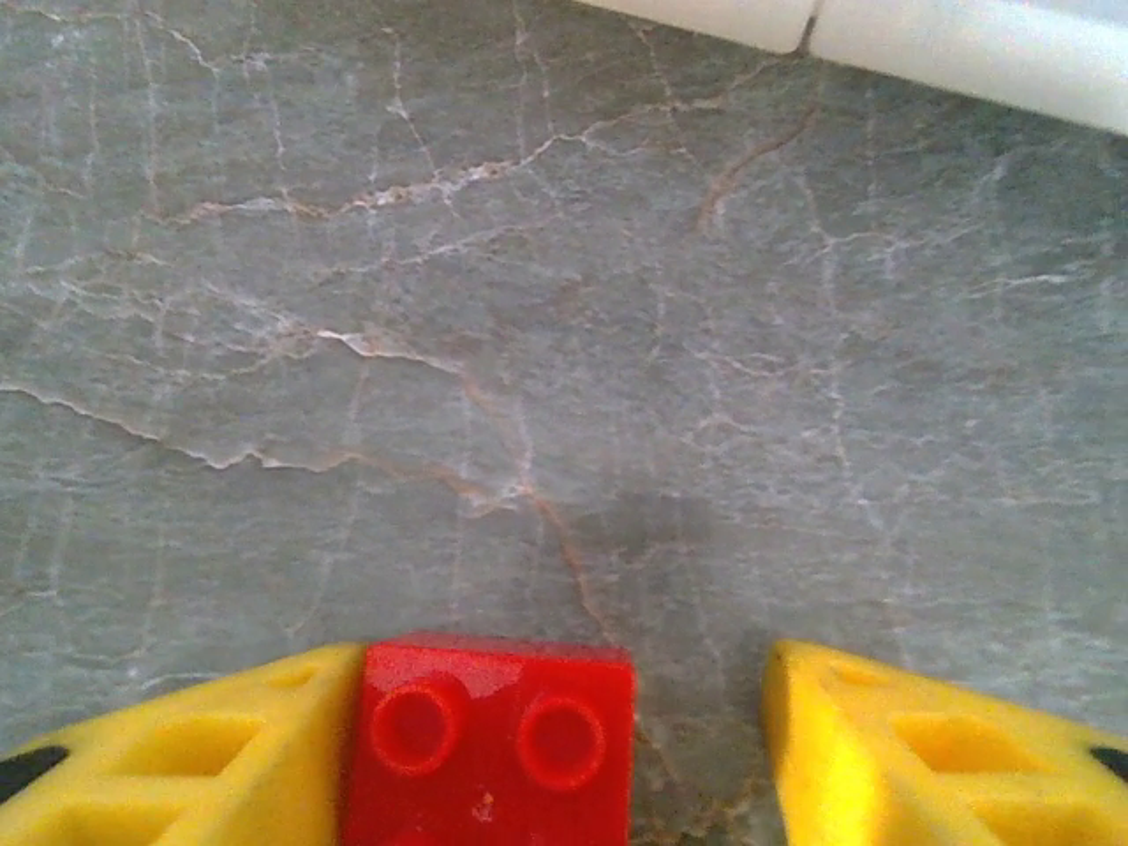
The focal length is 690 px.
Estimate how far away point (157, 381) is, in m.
0.109
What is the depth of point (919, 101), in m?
0.113
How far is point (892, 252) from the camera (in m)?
0.108
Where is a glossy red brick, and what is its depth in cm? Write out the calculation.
Location: (489, 737)
Edges: (354, 742), (629, 753)
Apparent size = √((629 - 354)² + (753 - 742)²) = 275 px
Physical size ≈ 3.0 cm
Distance from the camera = focal length × physical size / apparent size = 690 × 3.0 / 275 = 7.5 cm
